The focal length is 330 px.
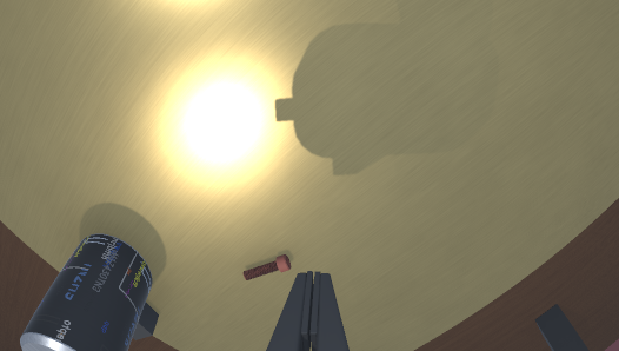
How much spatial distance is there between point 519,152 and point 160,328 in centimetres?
35.7

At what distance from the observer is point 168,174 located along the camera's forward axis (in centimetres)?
20.8

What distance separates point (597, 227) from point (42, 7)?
237.6cm

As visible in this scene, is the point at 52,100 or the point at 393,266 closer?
the point at 52,100

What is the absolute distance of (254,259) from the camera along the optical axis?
24.3cm

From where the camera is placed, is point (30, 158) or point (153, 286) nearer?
point (30, 158)

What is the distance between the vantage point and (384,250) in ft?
0.803

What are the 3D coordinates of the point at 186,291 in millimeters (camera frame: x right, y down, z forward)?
(-107, 97, 255)

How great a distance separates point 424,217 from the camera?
23.3 cm

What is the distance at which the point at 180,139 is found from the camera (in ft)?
0.650

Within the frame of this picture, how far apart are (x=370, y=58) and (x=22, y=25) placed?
24.0cm

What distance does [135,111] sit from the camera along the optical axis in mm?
188

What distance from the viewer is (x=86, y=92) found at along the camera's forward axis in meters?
0.178

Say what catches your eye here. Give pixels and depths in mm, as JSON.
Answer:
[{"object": "bolt", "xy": [268, 267], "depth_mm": 235}, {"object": "can", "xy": [88, 317], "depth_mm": 158}, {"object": "cube", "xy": [146, 323], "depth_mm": 247}]

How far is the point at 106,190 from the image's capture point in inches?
8.26

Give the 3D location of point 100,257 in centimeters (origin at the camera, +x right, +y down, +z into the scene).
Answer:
(-15.3, 5.5, 20.0)

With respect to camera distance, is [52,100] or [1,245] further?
[1,245]

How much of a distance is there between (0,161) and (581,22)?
47.0cm
